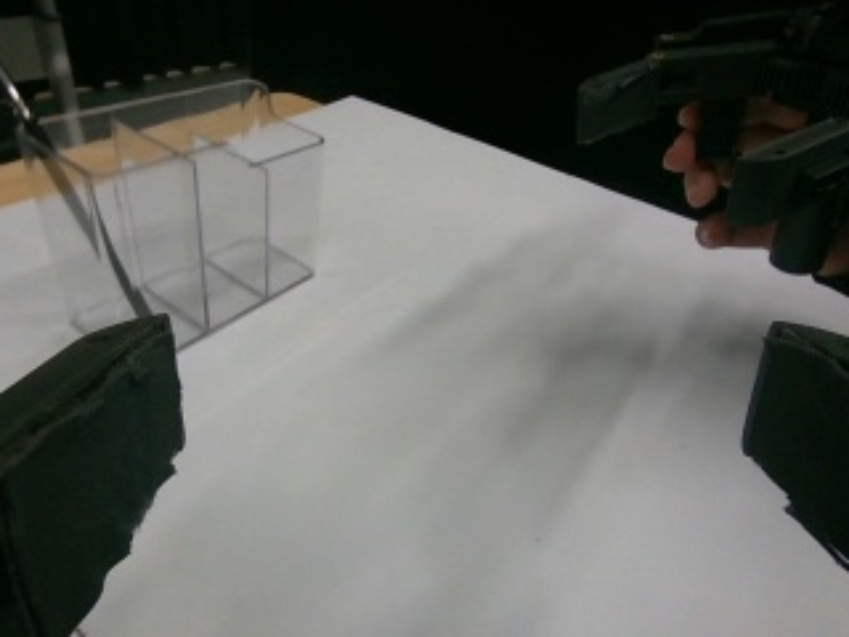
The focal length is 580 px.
The organizer @ (x=176, y=179) is approximately thirteen centimetres in width.
The organizer @ (x=176, y=179) sits twenty-four centimetres from the camera.
